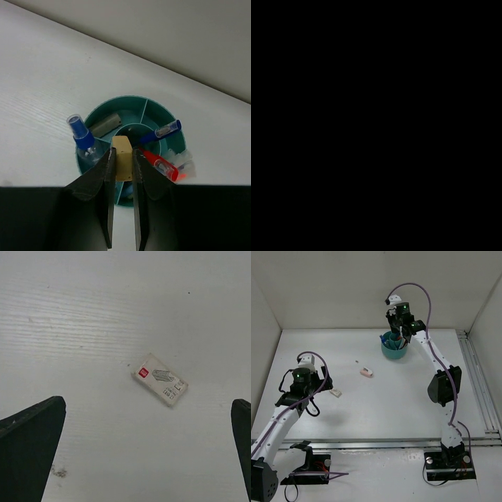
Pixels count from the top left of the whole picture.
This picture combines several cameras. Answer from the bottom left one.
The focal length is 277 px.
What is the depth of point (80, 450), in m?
0.28
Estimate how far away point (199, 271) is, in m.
0.33
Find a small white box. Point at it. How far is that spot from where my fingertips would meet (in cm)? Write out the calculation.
Where the fingertips would meet: at (146, 403), depth ~ 14.9 cm
Small white box: at (159, 379), depth ~ 28.9 cm
Forward = object depth - fingertip depth = 28.9 - 14.9 = 14.0 cm
Right of the fingertips ~ 0.9 cm
Down from the fingertips ~ -0.9 cm
Straight-line distance = sqrt(forward**2 + right**2 + down**2) = sqrt(14.0**2 + 0.9**2 + (-0.9)**2) = 14.1 cm
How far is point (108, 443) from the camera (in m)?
0.28
